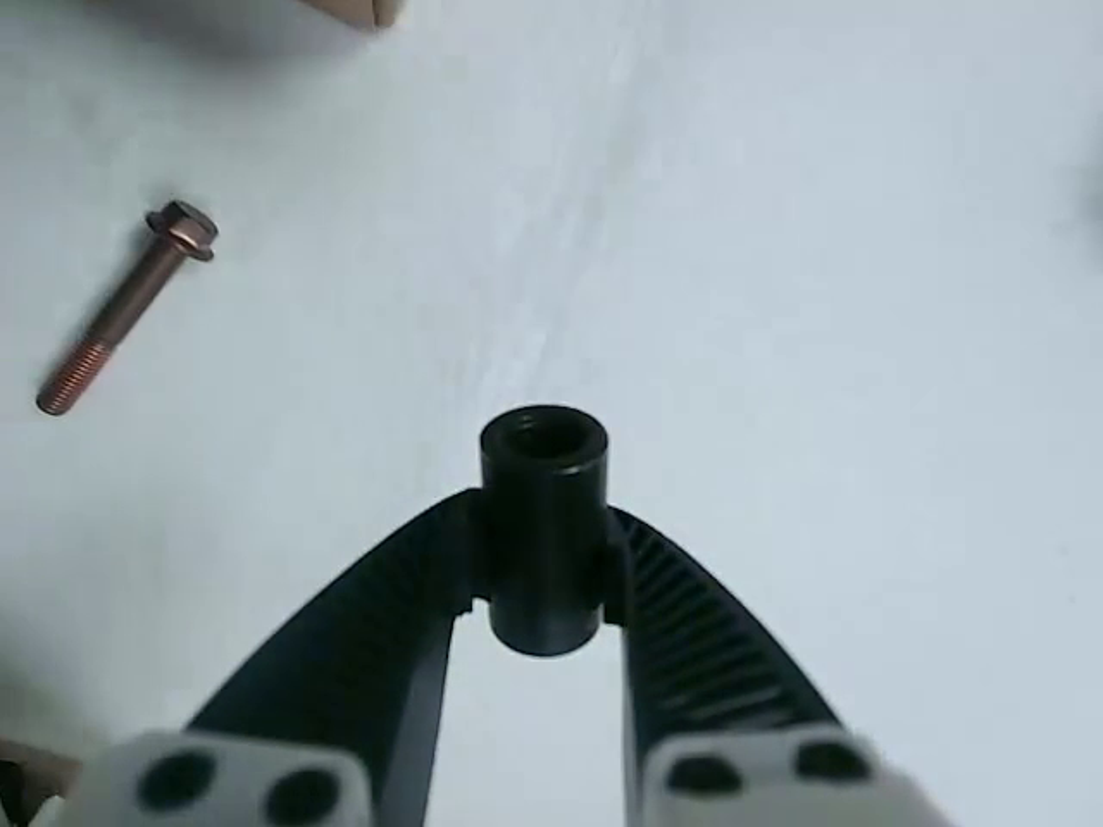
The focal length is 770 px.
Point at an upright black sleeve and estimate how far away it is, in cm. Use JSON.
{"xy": [543, 491], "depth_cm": 11.3}
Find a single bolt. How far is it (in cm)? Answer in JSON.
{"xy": [126, 310], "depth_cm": 22.1}
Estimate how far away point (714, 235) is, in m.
0.254
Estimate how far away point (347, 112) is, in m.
0.229
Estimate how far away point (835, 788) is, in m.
0.073
